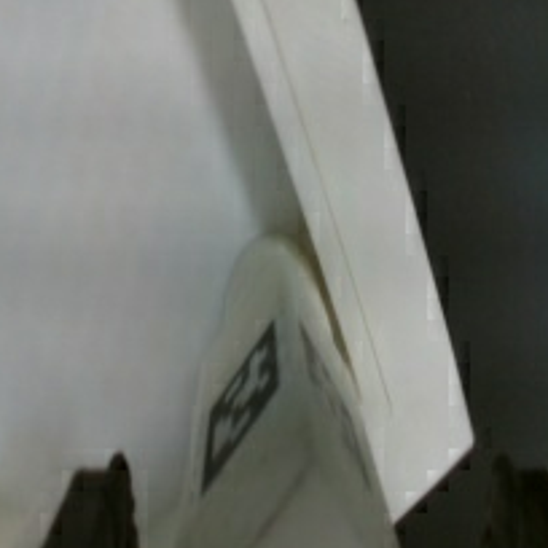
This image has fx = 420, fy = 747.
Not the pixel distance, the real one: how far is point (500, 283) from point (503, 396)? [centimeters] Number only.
3

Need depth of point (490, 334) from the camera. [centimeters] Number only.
16

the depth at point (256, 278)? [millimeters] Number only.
108

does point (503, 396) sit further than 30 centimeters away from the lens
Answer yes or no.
no

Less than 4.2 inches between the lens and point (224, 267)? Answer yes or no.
no

